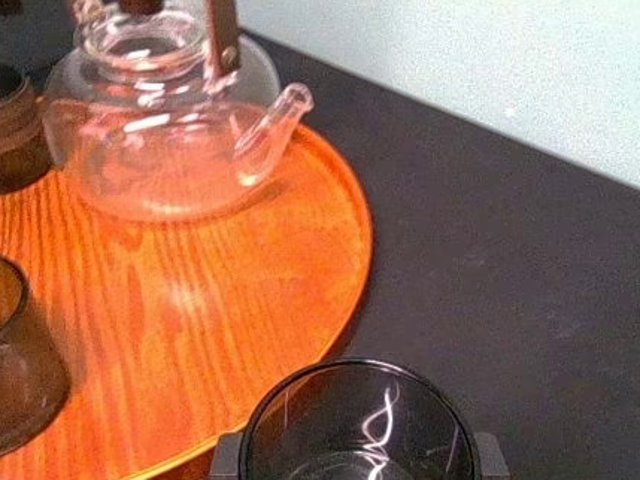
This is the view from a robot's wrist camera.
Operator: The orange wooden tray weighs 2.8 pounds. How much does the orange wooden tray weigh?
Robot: 2.8 pounds
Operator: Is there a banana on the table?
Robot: No, there is no banana on the table.
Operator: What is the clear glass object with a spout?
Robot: It is a glass teapot.
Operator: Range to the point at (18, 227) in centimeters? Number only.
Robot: 35.9
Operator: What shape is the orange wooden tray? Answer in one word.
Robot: Round
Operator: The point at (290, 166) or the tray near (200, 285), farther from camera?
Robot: point at (290, 166)
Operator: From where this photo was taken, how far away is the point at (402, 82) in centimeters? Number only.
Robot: 50.4
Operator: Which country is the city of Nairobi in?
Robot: Kenya
